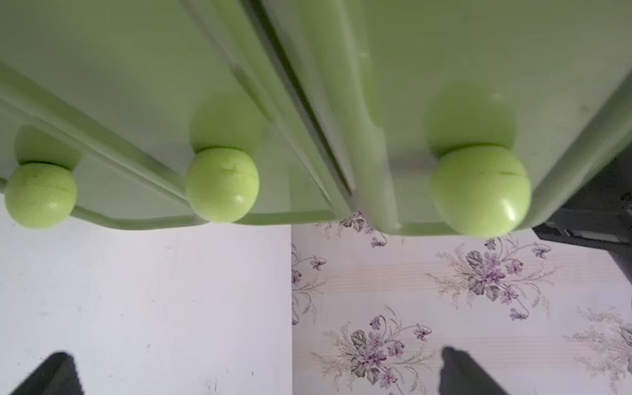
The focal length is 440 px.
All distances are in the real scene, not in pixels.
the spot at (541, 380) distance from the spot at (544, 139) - 69.0 cm
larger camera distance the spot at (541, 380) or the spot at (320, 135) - the spot at (541, 380)
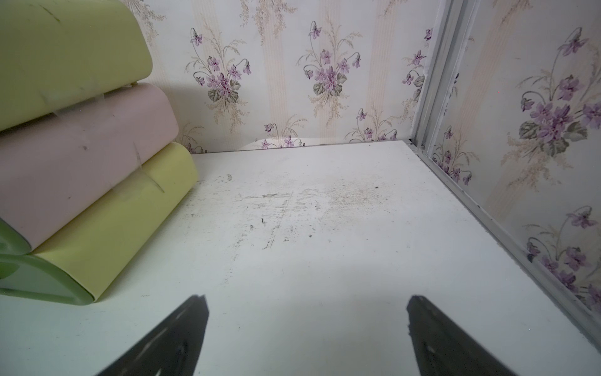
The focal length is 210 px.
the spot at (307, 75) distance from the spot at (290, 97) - 5.3 cm
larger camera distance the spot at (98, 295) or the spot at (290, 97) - the spot at (290, 97)
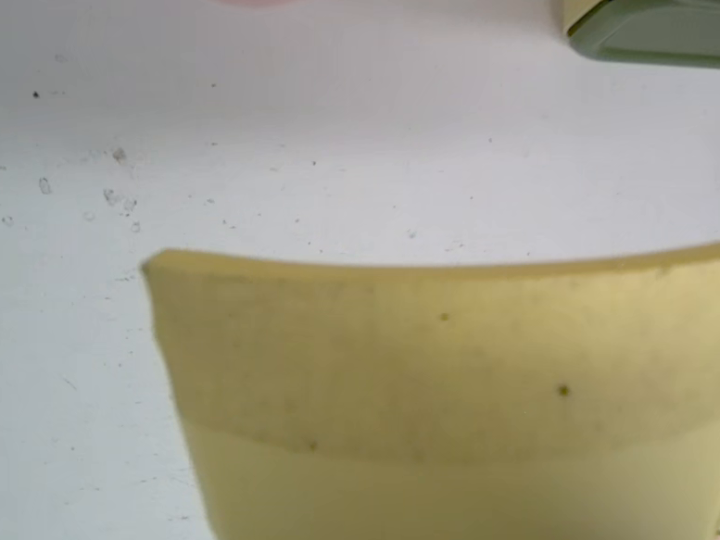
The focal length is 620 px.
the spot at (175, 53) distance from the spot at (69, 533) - 17.5 cm
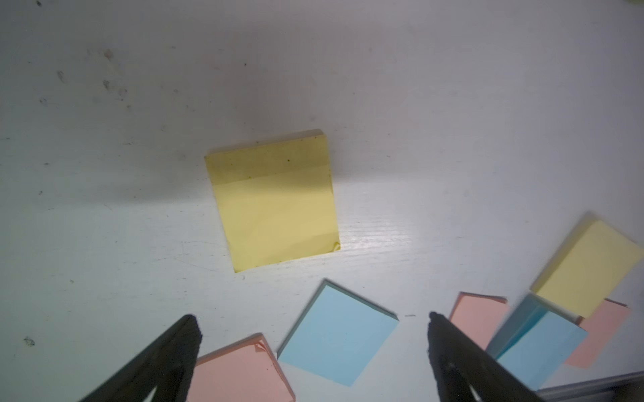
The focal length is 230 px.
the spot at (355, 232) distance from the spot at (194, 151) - 12.1 cm
